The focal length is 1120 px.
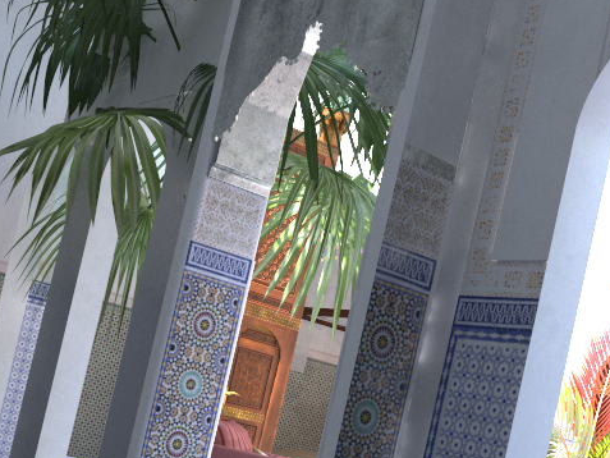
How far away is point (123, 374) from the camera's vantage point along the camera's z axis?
4688 mm

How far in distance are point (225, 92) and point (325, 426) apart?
1.56 meters

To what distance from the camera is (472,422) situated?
3118 mm

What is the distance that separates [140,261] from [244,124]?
2.44 meters

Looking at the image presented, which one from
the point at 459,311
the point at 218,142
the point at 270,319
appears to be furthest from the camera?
the point at 270,319

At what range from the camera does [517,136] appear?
10.9 ft

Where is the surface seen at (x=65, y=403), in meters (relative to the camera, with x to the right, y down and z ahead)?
(-1.12, 0.82, 5.22)

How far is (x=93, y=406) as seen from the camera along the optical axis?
937 cm

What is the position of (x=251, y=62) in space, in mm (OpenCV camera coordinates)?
(-191, -591, 4165)

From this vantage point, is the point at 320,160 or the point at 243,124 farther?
the point at 320,160

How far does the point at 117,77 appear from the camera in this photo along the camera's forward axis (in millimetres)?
5934

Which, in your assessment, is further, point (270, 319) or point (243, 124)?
point (270, 319)

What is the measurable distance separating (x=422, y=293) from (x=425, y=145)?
1.46ft

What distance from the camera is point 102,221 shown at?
5361mm

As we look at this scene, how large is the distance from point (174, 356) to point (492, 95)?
1.52 meters

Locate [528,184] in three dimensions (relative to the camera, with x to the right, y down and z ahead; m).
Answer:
(0.64, -0.12, 3.22)

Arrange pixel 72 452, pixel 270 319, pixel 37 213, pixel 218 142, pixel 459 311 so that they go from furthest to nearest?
pixel 72 452 → pixel 270 319 → pixel 37 213 → pixel 218 142 → pixel 459 311

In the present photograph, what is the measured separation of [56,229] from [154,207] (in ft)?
4.41

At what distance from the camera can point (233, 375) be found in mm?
6822

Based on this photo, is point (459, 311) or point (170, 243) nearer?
point (459, 311)

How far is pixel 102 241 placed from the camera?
17.6 ft

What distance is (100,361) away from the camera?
371 inches

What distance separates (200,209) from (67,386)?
1.48m
